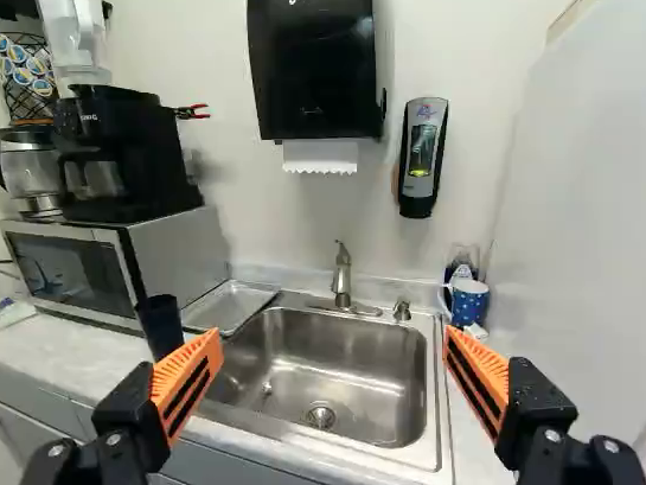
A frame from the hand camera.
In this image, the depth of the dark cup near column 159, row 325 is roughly 61 cm.
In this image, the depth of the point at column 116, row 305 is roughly 77 cm.
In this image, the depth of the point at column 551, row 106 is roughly 48 cm.
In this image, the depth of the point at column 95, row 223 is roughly 73 cm.
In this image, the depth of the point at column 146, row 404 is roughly 11 cm.
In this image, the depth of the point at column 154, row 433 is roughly 11 cm.
